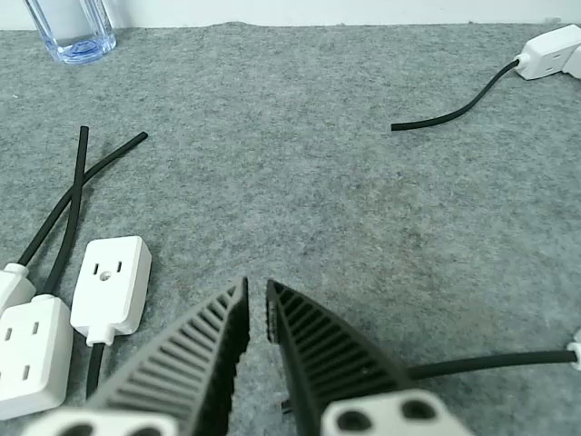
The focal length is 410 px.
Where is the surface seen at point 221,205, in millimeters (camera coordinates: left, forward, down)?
(40, 240, -8)

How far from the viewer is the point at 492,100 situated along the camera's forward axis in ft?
0.943

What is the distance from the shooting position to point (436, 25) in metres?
0.351

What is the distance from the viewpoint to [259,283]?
207mm

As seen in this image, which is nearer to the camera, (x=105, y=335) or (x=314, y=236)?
(x=105, y=335)

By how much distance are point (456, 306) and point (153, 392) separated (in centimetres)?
15.2

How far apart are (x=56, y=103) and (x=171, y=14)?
148 millimetres

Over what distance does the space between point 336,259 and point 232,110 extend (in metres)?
0.145

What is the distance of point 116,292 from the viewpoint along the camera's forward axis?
7.35 inches

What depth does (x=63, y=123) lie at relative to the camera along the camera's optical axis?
0.974 feet

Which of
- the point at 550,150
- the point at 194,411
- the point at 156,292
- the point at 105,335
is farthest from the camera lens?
the point at 550,150

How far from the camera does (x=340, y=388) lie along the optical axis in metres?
0.082

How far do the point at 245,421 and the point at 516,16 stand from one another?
398 millimetres

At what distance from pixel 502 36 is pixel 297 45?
0.553 ft

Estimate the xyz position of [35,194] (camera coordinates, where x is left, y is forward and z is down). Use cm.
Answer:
(15.7, 25.5, -1.6)

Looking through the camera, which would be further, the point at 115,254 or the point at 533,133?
the point at 533,133

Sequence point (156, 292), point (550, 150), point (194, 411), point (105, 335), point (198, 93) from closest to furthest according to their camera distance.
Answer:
point (194, 411) < point (105, 335) < point (156, 292) < point (550, 150) < point (198, 93)

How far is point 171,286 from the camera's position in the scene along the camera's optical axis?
20.9 cm

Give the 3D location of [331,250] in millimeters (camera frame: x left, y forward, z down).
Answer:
(-23, 217, 16)

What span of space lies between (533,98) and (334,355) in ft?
0.896

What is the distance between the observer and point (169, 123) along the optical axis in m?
0.290

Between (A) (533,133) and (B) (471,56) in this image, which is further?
(B) (471,56)

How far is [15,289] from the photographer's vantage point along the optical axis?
194mm
